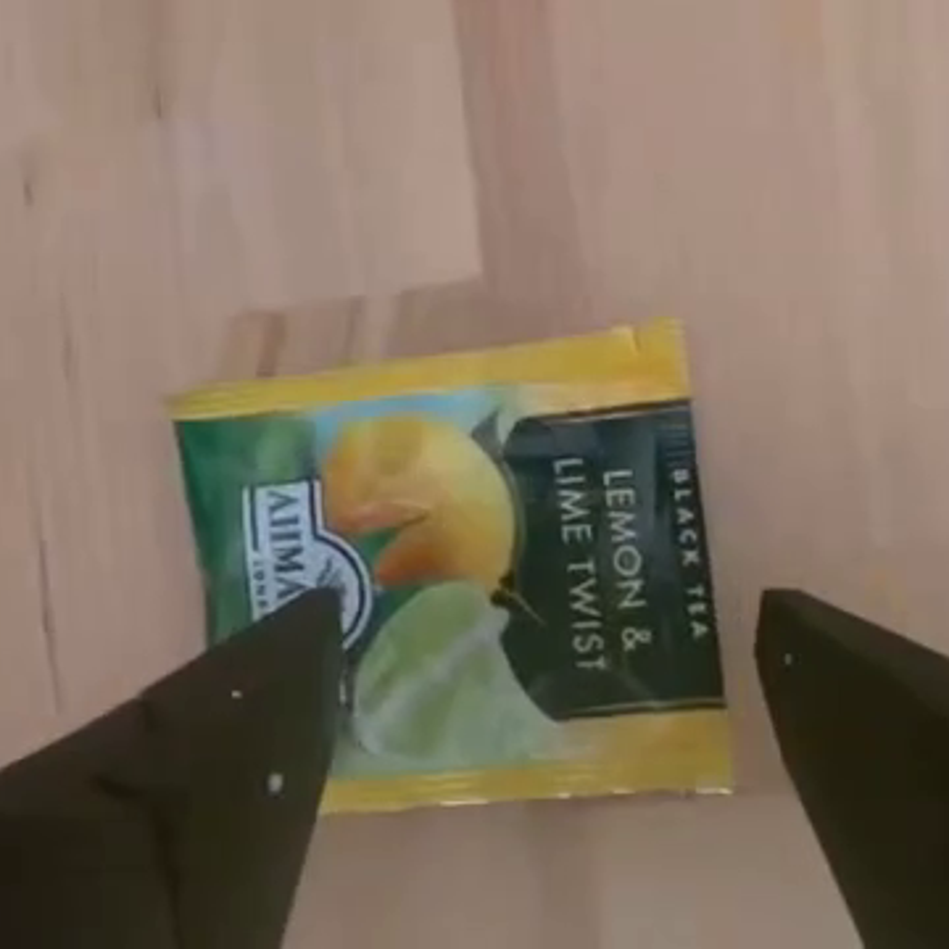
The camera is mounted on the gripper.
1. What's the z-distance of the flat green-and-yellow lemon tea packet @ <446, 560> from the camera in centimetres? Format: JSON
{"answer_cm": 12.0}
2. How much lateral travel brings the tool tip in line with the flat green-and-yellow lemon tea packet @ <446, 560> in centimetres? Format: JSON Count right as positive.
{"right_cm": -1.5}
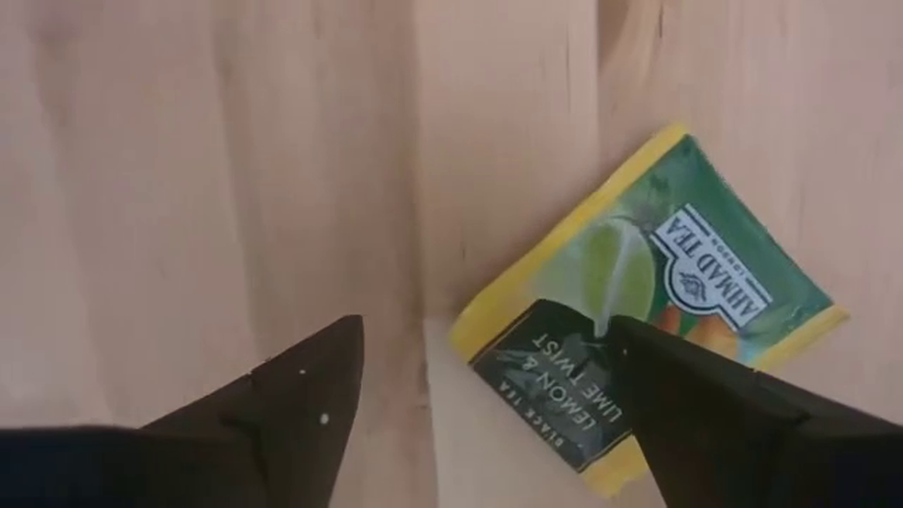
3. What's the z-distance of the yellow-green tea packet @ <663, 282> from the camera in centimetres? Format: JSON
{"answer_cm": 10.9}
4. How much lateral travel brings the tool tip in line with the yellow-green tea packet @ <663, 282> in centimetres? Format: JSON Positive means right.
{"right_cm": 4.1}
